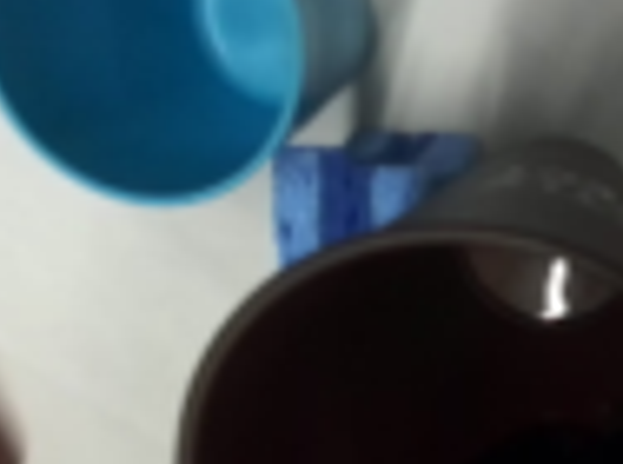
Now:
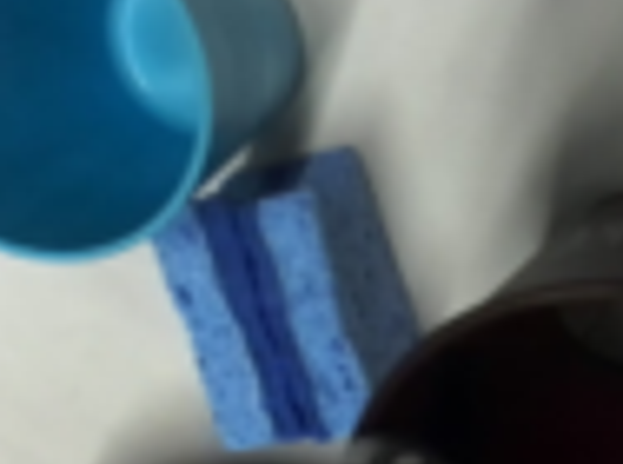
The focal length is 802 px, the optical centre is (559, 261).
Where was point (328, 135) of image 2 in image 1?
[398, 100]
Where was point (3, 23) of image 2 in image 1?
out of view
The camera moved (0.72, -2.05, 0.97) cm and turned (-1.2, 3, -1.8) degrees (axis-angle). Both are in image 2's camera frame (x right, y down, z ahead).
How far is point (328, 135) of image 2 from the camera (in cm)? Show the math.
In image 1: (398, 100)
Lens distortion: small
With the camera's turn undone = (398, 100) rotated by (1.2, -3, 1.8) degrees = (358, 75)
Disparity in y = 75 - 135 = -60 px
Pixels from centre = 75 - 261 = -186 px
Depth = (focal length * move down - pixels from centre * move ahead) / disparity = (802 * (-2.05) - (-186) * 0.97) / (-60) = (-1644.1 - (-180.42)) / (-60) = -1463.68 / (-60) = 24.4 cm
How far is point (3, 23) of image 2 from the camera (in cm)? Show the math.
In image 1: out of view, so can't triangulate
Estimated depth ≈ 19.8 cm
